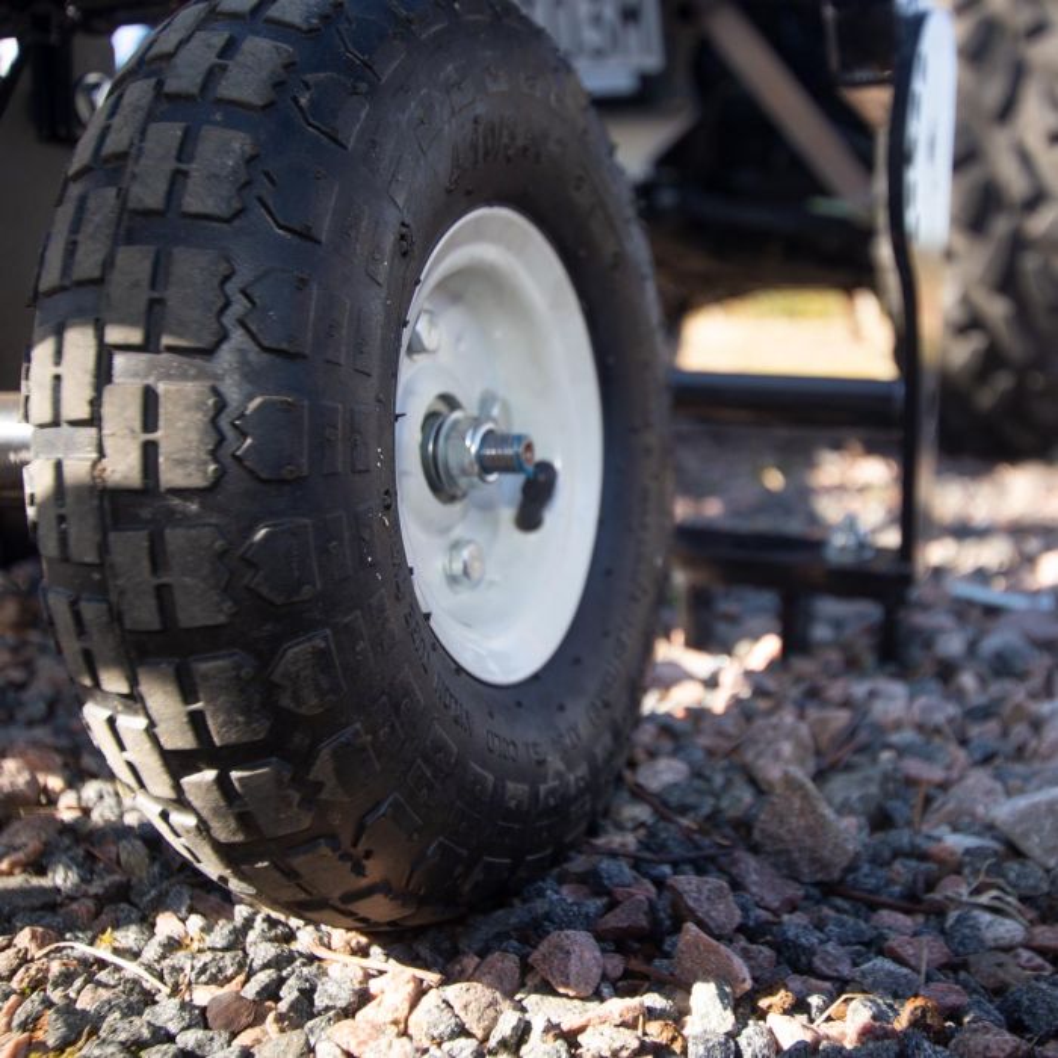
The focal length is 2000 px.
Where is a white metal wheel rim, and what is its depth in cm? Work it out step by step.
Position in the image: (544, 402)
Edges: (499, 207), (504, 683)
Span in the image = √((504 - 499)² + (683 - 207)²) = 476 px
Physical span ≈ 13.8 cm
Depth = focal length · physical span / span in the image = 2000 · 13.8 / 476 = 58.0 cm
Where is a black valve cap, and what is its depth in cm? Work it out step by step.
Position in the image: (535, 496)
Edges: (523, 531), (547, 463)
Span in the image = √((547 - 523)² + (531 - 463)²) = 72 px
Physical span ≈ 2.1 cm
Depth = focal length · physical span / span in the image = 2000 · 2.1 / 72 = 58.3 cm
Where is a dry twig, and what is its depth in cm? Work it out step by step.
Position in the image: (372, 963)
Edges: (303, 949), (443, 978)
Span in the image = √((443 - 303)² + (978 - 949)²) = 143 px
Physical span ≈ 3.6 cm
Depth = focal length · physical span / span in the image = 2000 · 3.6 / 143 = 50.3 cm
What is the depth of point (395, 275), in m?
0.48
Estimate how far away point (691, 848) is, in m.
0.56
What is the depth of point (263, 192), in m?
0.45
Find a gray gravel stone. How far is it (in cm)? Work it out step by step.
Position in the image: (981, 931)
Edges: (945, 931), (1025, 933)
Span in the image = √((1025 - 945)² + (933 - 931)²) = 80 px
Physical span ≈ 2.1 cm
Depth = focal length · physical span / span in the image = 2000 · 2.1 / 80 = 52.5 cm
